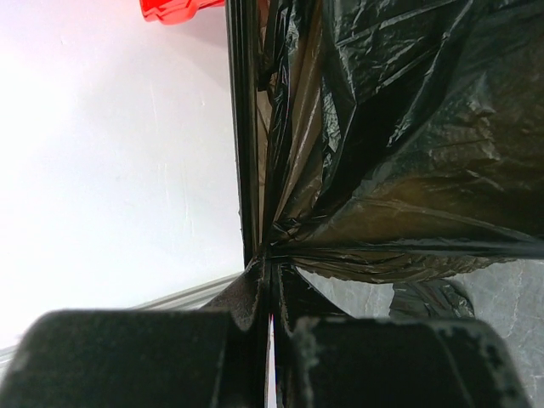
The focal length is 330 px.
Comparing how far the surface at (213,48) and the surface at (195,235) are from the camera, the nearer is the surface at (213,48).
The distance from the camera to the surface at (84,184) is 54.2cm.
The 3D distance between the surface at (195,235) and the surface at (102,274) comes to 18.6cm.
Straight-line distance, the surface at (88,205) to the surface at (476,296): 58.4cm.
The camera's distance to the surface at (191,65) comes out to 54.1cm.
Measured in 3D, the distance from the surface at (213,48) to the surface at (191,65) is 4.7cm.
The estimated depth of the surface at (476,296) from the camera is 37.0cm.
